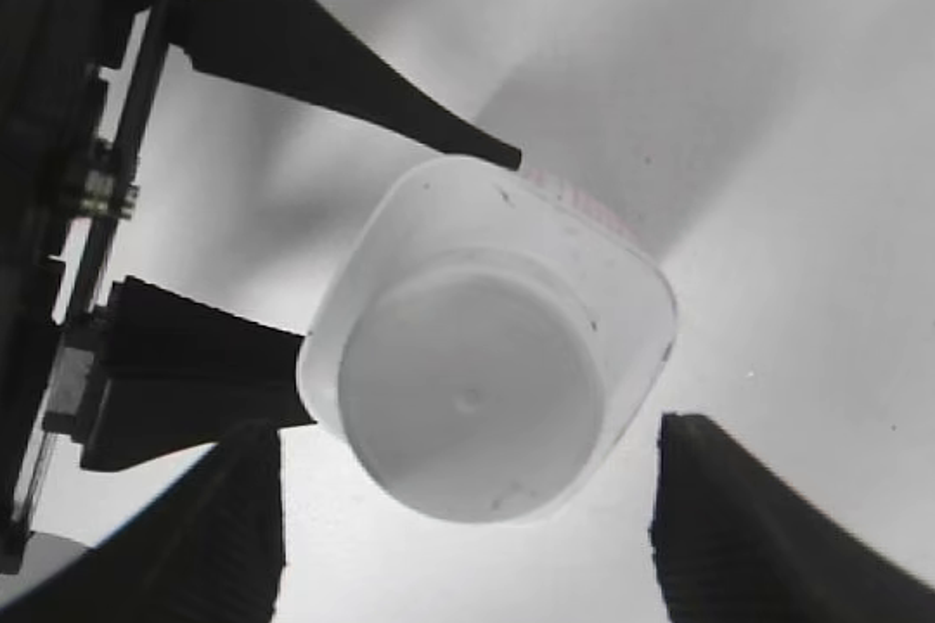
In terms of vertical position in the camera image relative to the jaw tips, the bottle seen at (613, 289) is further up.
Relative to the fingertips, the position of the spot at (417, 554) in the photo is lower.
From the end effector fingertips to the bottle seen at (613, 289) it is 4 cm.
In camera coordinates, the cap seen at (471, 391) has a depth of 12 cm.
